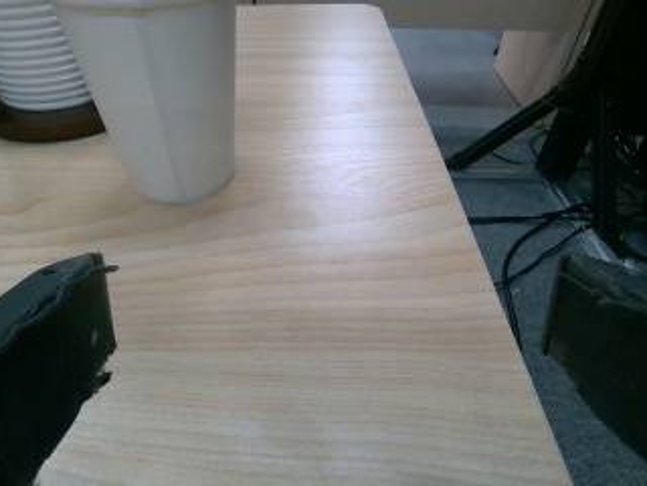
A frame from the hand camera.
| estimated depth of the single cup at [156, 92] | 16.1 centimeters |
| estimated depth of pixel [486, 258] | 114.0 centimeters |
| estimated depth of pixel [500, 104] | 180.9 centimeters |
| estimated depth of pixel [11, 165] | 22.4 centimeters |
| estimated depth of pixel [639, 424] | 7.0 centimeters |
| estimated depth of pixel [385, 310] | 16.3 centimeters |
